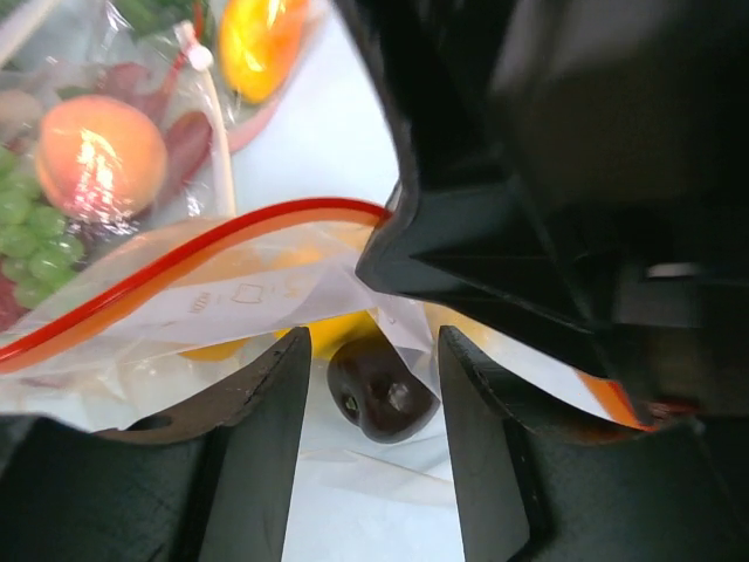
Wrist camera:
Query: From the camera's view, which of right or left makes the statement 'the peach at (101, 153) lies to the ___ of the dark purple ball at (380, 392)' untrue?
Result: right
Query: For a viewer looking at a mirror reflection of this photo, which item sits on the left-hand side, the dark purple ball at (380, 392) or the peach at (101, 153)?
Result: the dark purple ball
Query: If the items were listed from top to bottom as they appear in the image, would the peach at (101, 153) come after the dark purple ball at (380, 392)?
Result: no
